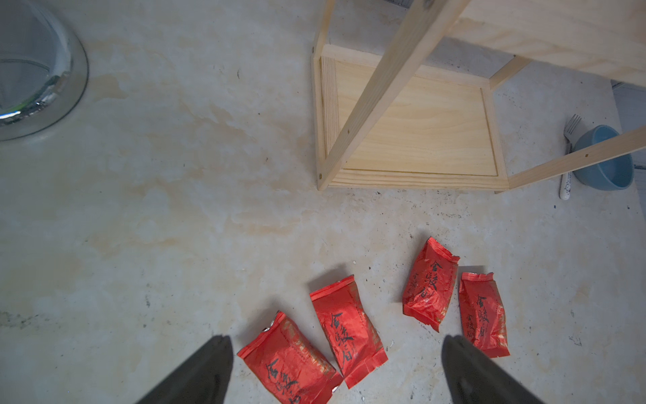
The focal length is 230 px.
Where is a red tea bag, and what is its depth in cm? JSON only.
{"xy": [434, 274], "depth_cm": 27.6}
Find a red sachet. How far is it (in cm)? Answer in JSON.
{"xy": [351, 333], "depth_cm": 24.5}
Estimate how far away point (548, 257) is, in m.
0.38
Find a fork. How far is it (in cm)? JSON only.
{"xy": [570, 129], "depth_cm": 45.5}
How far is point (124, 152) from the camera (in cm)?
23.0
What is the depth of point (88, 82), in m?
0.23
